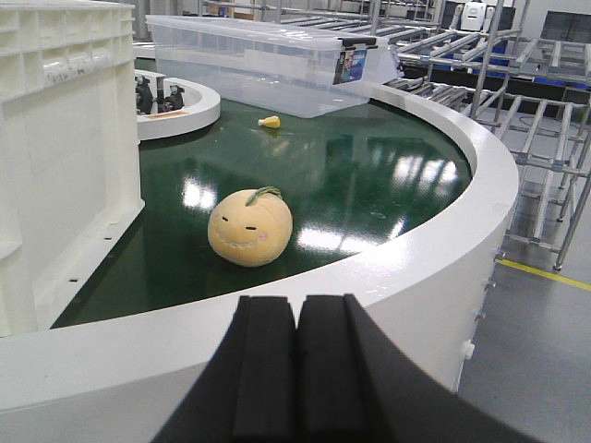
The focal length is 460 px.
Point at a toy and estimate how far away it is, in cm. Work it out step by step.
Position in the image: (251, 223)
Edge pixels: (208, 226), (292, 226)
Apparent size = 292 - 208 = 84 px
Actual size ≈ 8.1 cm
Distance = focal length · actual size / apparent size = 460 · 8.1 / 84 = 44.4 cm
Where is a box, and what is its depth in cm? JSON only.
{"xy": [298, 71], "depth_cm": 106.5}
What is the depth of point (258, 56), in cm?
112.6
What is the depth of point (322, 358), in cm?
9.3
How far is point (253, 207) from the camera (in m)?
0.429
